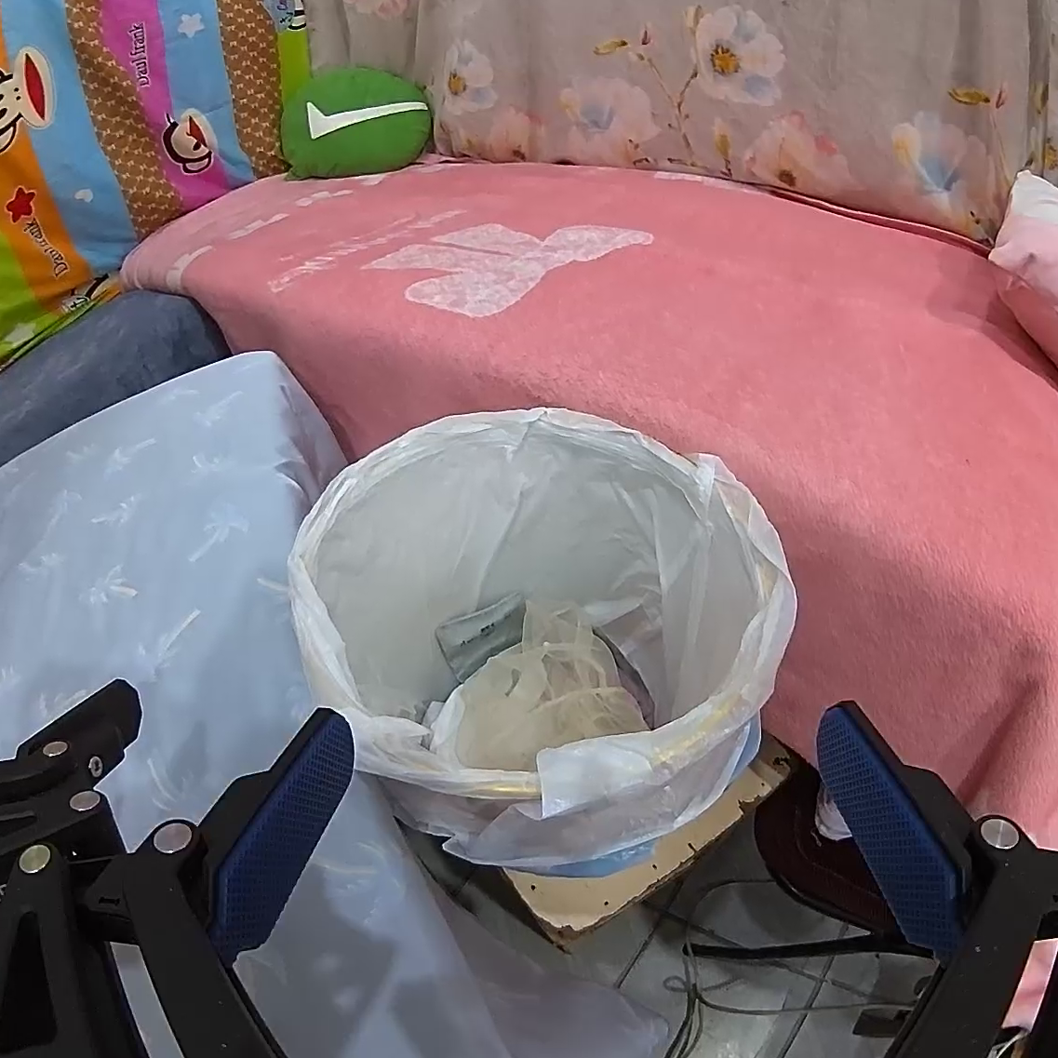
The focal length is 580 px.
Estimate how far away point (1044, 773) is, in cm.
24.5
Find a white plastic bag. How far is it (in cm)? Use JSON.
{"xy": [704, 509], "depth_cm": 32.8}
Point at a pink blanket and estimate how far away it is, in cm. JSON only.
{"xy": [723, 351], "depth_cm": 38.9}
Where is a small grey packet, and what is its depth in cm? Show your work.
Pixel: (481, 630)
Edge pixels: (443, 657), (523, 622)
Size in the image = √((523 − 443)² + (657 − 622)²) = 87 px
Physical size ≈ 7.2 cm
Depth = focal length × physical size ÷ size in the image = 580 × 7.2 ÷ 87 = 48.0 cm
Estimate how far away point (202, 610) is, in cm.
27.7
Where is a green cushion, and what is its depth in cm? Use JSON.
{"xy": [355, 123], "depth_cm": 92.0}
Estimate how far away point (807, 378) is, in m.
0.36
